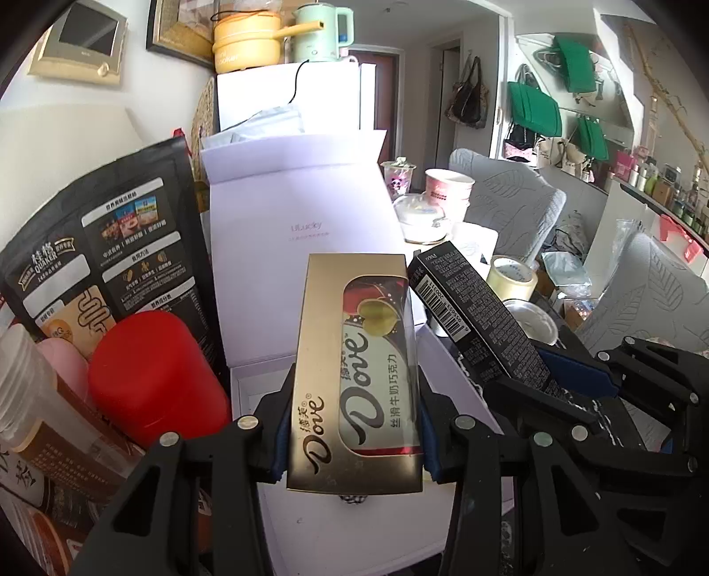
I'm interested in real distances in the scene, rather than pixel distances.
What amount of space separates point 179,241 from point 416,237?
0.263 m

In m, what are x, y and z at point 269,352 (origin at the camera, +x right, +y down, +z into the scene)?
(-0.084, 0.053, 0.259)

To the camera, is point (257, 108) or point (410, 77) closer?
point (257, 108)

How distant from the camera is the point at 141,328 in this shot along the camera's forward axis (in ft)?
0.515

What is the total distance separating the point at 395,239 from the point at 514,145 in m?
1.749

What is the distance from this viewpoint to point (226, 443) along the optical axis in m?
0.066

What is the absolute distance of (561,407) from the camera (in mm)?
73

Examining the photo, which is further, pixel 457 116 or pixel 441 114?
pixel 441 114

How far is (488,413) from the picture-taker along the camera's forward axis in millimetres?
213

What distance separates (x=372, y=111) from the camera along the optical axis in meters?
0.745

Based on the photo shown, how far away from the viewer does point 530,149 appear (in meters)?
1.343

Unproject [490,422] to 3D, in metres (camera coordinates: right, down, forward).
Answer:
(0.126, 0.112, 0.210)

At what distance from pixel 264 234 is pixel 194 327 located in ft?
0.414

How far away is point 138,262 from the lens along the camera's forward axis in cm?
18.6

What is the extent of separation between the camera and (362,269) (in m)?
0.115

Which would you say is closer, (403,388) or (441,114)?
(403,388)

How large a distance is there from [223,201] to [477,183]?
689mm

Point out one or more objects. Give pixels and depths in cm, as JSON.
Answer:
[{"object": "gold Dove chocolate box", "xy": [355, 377], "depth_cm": 9.0}, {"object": "open white gift box", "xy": [306, 235], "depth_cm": 29.3}]
